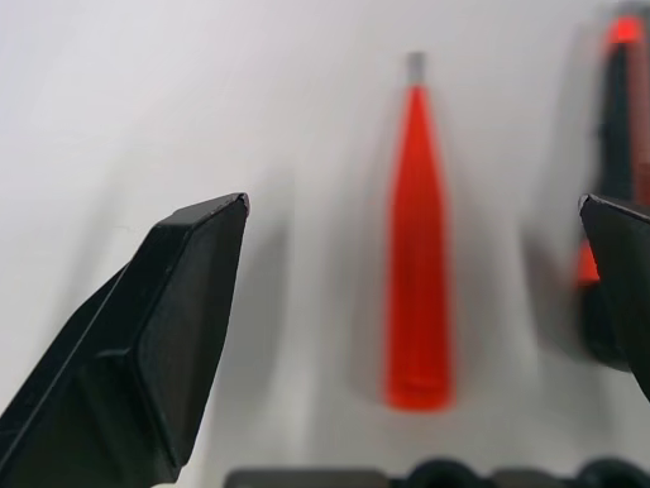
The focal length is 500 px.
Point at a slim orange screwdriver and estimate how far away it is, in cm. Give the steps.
Location: (416, 249)
Opposite edges: (390, 246), (445, 246)
Size in pixels = 445 − 390 = 55 px
True size ≈ 1.5 cm
Depth = focal length × true size / size in pixels = 500 × 1.5 / 55 = 13.6 cm
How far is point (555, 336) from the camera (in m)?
0.128
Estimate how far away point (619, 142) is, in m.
0.153
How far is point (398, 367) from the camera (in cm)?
12.2
